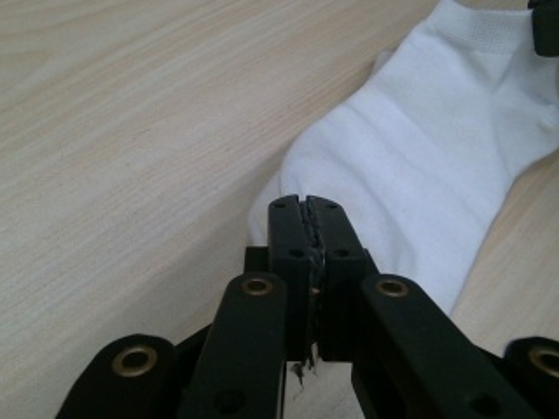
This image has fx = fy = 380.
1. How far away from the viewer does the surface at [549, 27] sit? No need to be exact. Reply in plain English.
I'd say 16cm.
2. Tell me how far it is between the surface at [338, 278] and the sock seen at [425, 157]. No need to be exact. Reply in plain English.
Close to 11cm.
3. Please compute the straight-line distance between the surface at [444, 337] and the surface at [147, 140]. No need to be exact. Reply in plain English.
About 14cm apart.
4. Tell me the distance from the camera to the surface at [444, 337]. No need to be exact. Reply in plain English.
Around 6cm.
